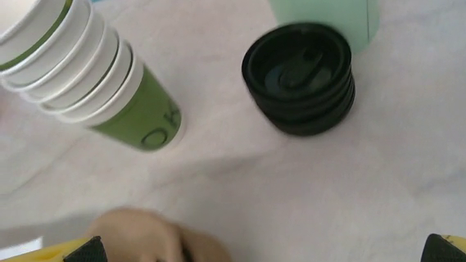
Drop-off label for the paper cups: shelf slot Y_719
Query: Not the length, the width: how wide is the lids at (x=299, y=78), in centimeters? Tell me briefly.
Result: About 8.4 cm, judging by the image.
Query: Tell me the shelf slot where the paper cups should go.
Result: The paper cups should go in shelf slot Y_719.
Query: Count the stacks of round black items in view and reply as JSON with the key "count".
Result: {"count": 1}
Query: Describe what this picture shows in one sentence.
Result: A stack of green and white paper cups, a stack of round black plastic items, a pale green object and a brown object sit on a light marbled surface, with parts of the gripper visible at the bottom corners.
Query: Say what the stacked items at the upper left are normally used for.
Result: They are normally used for holding drinks.
